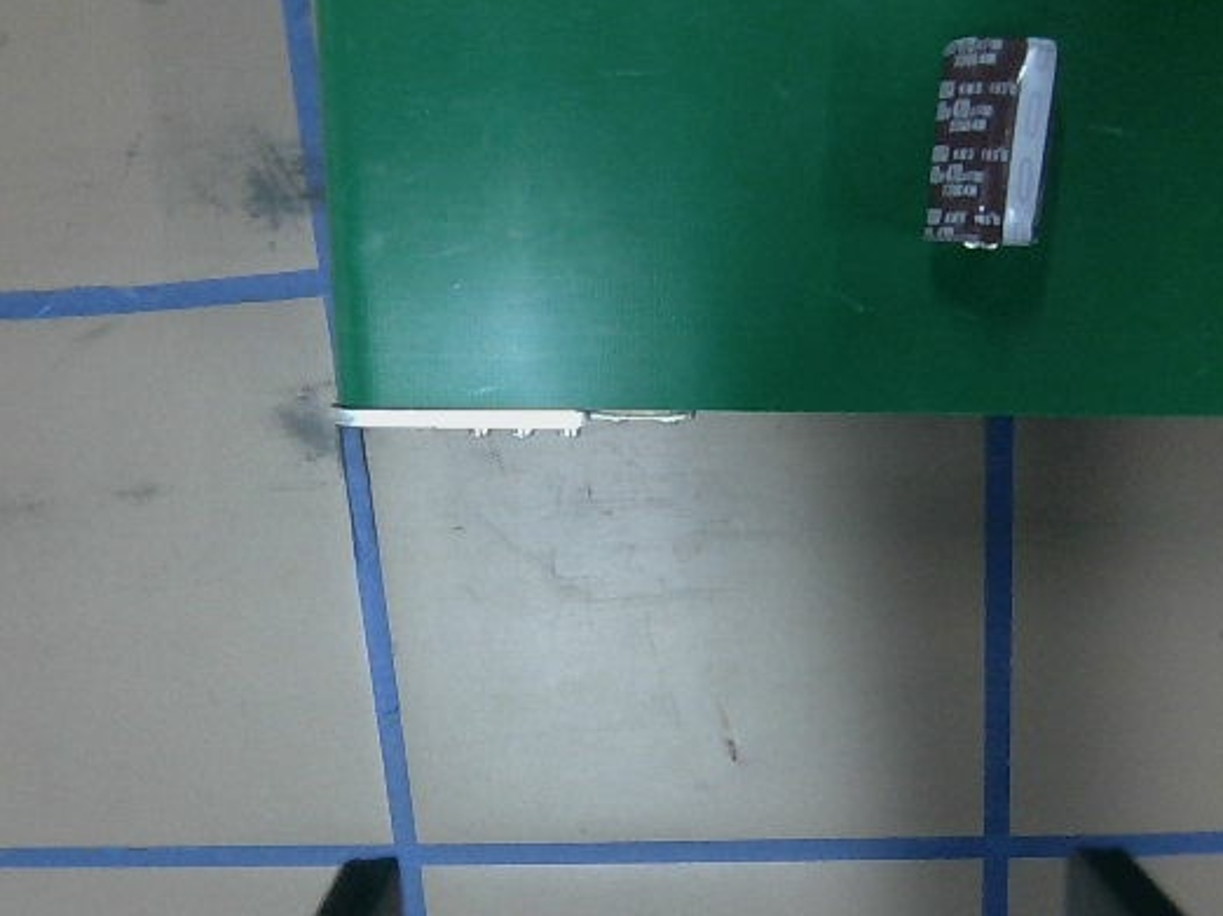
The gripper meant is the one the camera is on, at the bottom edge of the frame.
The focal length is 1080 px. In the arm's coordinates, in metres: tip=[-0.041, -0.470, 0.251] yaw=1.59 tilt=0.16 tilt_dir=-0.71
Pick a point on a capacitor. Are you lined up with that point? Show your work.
Capacitor: pixel (987, 139)
Spot straight below the gripper: (744, 493)
Error right in the picture: about 0.066 m
Error up in the picture: about 0.119 m
Picture right, in the arm's axes = (cos(yaw), sin(yaw)) = (cos(1.59), sin(1.59)) = (-0.019, 1.000)
Picture up, in the arm's axes = (-sin(yaw), cos(yaw)) = (-1.000, -0.019)
Move = error right * picture right + error up * picture up = 0.066 * (-0.019, 1.000) + 0.119 * (-1.000, -0.019) = (-0.120, 0.064) m
Target = tip + move = (-0.041, -0.470) + (-0.120, 0.064) = (-0.161, -0.406) m
Distance to move = sqrt((-0.120)^2 + 0.064^2) = 0.136 m
Lined up (within 0.02 m)? 0.136 >= 0.02, so no
